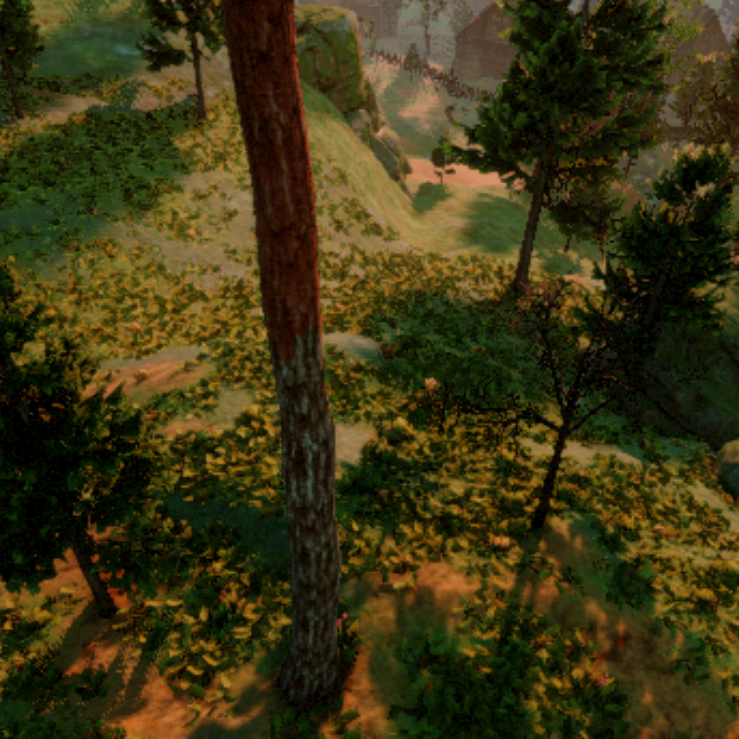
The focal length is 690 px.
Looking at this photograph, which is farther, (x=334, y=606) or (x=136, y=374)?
(x=136, y=374)

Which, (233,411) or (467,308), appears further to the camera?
(467,308)

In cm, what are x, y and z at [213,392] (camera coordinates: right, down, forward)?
(-358, 62, 1643)

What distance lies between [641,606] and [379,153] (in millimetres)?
39187

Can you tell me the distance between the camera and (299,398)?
6.19 m

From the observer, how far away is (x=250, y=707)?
9.48 metres

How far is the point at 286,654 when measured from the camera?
33.4 ft

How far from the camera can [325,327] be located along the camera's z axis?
2082 cm

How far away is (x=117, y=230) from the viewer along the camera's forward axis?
26.2 m

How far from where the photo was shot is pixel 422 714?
9.28 meters

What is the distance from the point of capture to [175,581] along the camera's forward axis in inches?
458

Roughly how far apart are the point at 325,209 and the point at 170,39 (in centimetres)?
1314

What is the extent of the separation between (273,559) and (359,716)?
10.8 feet

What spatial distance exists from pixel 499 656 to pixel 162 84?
33.8 metres

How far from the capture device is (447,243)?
141 ft

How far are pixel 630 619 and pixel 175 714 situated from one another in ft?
24.1

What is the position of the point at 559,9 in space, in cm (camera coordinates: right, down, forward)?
(769, -1407, 2889)

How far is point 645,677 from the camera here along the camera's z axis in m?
10.0

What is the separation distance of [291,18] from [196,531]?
31.5ft

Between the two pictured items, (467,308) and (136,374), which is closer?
(136,374)

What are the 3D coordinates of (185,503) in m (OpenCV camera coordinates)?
(-3.39, 2.57, 12.88)

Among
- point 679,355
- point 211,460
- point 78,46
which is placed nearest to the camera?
point 211,460

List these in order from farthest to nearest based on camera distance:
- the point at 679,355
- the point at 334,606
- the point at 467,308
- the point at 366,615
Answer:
1. the point at 467,308
2. the point at 679,355
3. the point at 366,615
4. the point at 334,606
